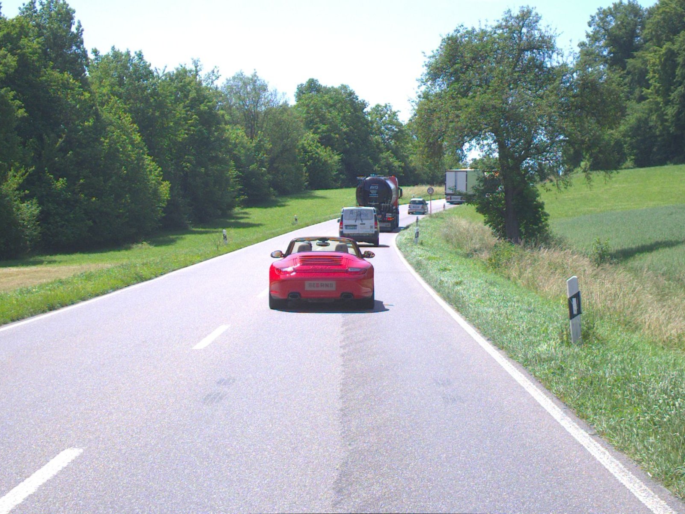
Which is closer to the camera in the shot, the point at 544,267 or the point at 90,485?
the point at 90,485

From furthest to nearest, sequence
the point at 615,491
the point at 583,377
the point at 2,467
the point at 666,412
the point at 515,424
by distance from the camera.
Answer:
the point at 583,377 → the point at 515,424 → the point at 666,412 → the point at 2,467 → the point at 615,491

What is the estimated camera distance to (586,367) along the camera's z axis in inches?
570

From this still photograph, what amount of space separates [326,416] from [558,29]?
183 ft

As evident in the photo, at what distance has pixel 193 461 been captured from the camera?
9.59 meters

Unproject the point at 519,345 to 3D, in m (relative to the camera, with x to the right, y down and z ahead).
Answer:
(2.16, 1.07, 17.81)

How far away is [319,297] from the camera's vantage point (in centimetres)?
2408

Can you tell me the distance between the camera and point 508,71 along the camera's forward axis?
6101 cm

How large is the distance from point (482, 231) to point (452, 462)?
217 feet

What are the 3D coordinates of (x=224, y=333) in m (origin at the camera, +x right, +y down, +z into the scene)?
(-1.64, 1.05, 20.34)

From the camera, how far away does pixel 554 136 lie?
205ft

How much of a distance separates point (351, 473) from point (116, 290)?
24.5m

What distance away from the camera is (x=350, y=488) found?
8579 millimetres

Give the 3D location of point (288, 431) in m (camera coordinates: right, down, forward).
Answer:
(-0.40, 1.31, 11.03)

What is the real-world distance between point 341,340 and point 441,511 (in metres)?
11.2

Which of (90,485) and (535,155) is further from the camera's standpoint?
(535,155)

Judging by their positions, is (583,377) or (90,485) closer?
(90,485)

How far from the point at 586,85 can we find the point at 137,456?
57.5m

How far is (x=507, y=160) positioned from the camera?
6226 cm

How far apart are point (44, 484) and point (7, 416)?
341 cm

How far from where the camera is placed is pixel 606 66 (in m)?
64.8

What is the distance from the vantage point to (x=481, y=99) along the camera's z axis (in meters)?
61.7

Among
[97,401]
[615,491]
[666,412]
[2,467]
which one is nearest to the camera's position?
[615,491]
